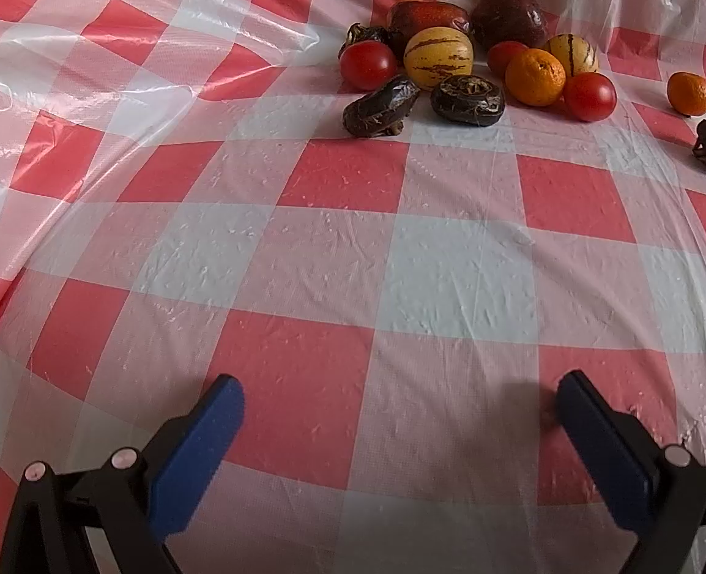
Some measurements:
Tell me how far into the scene the spot at 228,251 sits, measured from the camera. (Unit: millimeters) No need to be exact. Looks like 157 millimetres.
quick q: the spot at 281,383 farther from cam than the spot at 703,161? No.
Say which is more distant from the camera: the spot at 317,383 or the spot at 186,444. My answer is the spot at 317,383.
How far would I have to move to get from the spot at 637,206 to the spot at 317,383 in a straight line? (Unit: millimeters) No need to be exact. About 172 millimetres apart.
